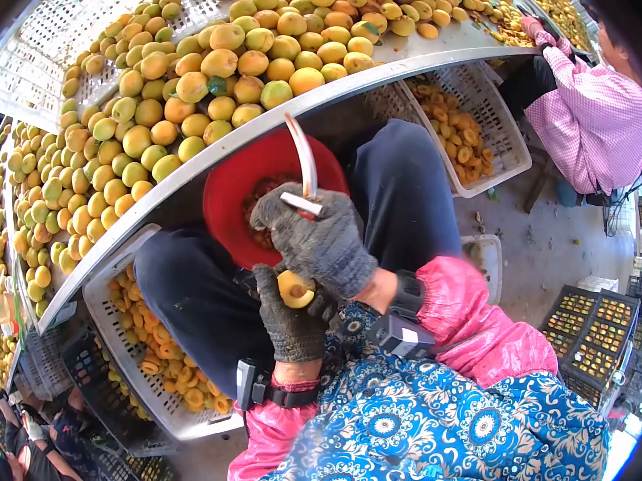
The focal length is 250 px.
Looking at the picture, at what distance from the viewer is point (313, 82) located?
11.67 inches

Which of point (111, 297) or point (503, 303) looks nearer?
point (111, 297)

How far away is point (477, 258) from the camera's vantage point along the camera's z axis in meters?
0.770

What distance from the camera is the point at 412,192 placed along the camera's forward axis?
0.908 ft

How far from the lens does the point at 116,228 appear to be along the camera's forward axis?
268 millimetres

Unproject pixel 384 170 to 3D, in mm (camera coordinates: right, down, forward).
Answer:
(78, -86, 290)

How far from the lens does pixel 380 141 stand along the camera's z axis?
0.293m

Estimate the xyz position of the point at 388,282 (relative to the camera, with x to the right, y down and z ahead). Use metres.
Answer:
(0.066, 0.040, 0.233)

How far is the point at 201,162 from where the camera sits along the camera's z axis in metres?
0.279

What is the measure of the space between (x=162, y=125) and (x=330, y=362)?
0.428 meters

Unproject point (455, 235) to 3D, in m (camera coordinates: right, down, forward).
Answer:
(0.184, -0.009, 0.301)

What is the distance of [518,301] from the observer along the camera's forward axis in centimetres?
75.4

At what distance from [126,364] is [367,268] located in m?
0.709

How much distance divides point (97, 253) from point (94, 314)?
36.9cm

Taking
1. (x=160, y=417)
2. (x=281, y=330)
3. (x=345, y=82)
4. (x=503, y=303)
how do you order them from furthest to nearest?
1. (x=503, y=303)
2. (x=160, y=417)
3. (x=345, y=82)
4. (x=281, y=330)

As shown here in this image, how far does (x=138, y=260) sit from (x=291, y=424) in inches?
11.33

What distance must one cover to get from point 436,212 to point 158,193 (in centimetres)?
36.2

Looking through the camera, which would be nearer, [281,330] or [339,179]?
[281,330]

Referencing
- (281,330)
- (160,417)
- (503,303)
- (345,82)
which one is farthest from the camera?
(503,303)

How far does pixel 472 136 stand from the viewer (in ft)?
1.898

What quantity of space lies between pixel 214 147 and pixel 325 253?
205 millimetres

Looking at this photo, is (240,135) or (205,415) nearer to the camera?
(240,135)

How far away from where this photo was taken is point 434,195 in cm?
27.8
